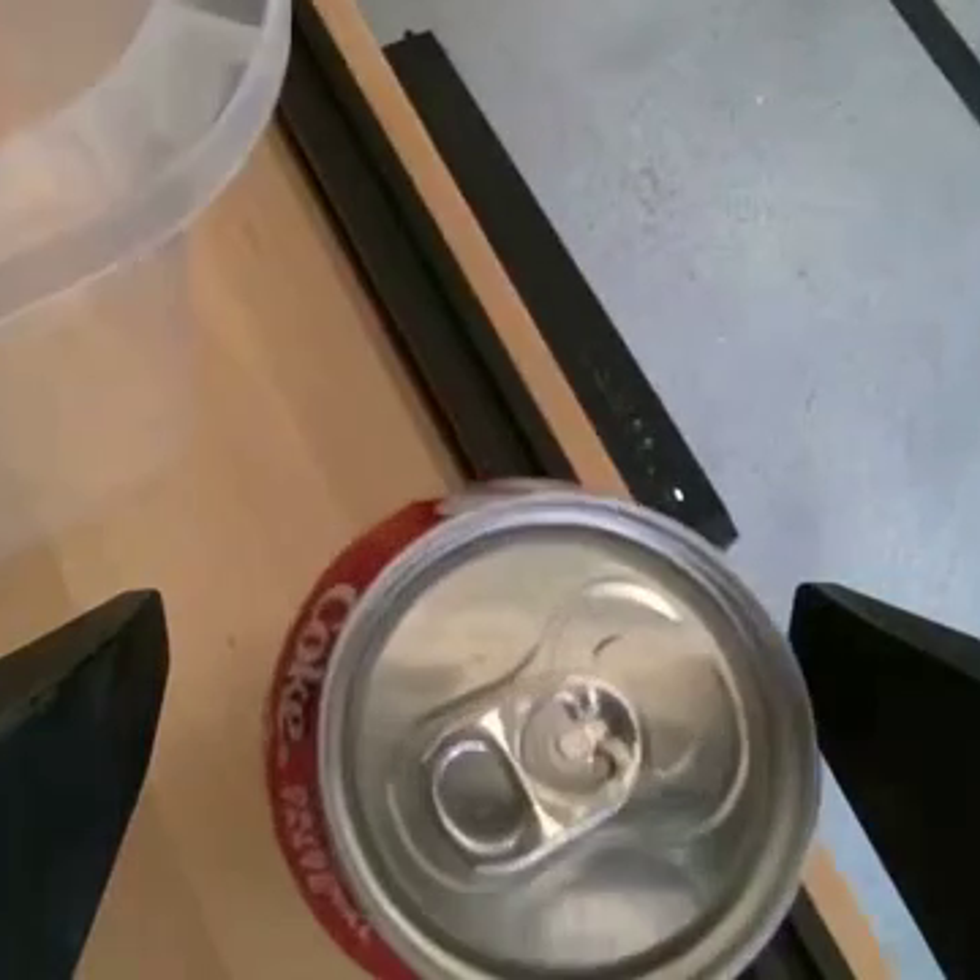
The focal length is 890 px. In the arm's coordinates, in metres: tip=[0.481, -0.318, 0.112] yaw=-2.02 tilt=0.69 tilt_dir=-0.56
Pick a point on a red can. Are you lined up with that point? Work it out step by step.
Red can: pixel (543, 733)
Going straight down, the gripper lands at: (481, 642)
Error right in the picture ~ 0.004 m
Error up in the picture ~ -0.011 m
Picture right, in the arm's axes = (cos(yaw), sin(yaw)) = (cos(-2.02), sin(-2.02)) = (-0.434, -0.901)
Picture up, in the arm's axes = (-sin(yaw), cos(yaw)) = (0.901, -0.434)
Move = error right * picture right + error up * picture up = 0.004 * (-0.434, -0.901) + (-0.011) * (0.901, -0.434) = (-0.012, 0.001) m
Target = tip + move = (0.481, -0.318) + (-0.012, 0.001) = (0.469, -0.317) m
Distance to move = sqrt((-0.012)**2 + 0.001**2) = 0.012 m
Lined up (within 0.02 m)? 0.012 < 0.02, so yes
